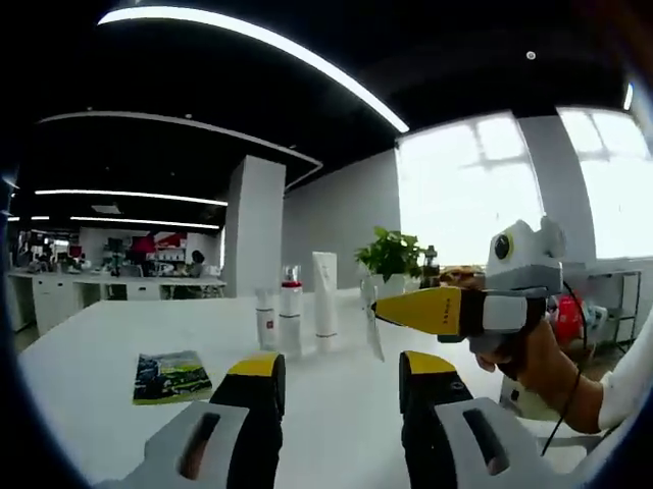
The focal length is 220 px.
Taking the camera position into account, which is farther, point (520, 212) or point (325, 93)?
point (325, 93)

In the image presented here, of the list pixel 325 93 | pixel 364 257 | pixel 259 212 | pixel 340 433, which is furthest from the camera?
pixel 259 212

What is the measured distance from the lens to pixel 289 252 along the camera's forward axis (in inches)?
159.11

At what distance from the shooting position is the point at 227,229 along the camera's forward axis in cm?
293.7

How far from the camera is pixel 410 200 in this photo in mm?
2450

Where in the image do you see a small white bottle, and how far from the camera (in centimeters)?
(265,318), 38.0 centimeters

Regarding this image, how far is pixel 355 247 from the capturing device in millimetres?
2953

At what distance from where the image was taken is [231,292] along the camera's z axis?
2.69 m

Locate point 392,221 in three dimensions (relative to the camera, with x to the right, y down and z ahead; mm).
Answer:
(678, -437, 2579)

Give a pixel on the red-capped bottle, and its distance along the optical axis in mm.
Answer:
(291, 309), 339 mm

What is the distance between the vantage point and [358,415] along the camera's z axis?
0.617ft

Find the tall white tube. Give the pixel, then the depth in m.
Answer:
[324, 293], 0.386 m

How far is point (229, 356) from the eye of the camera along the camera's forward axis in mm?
328

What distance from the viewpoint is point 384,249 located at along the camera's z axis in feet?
3.33

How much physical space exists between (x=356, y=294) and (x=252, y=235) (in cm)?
201.3

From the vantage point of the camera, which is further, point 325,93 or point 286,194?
point 286,194

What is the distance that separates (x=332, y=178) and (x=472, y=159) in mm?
2182

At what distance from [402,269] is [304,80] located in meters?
2.11

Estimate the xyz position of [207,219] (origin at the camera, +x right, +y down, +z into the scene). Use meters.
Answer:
(-3.171, -0.922, 4.563)

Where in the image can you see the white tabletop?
(92,351)

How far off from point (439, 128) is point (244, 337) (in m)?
2.88
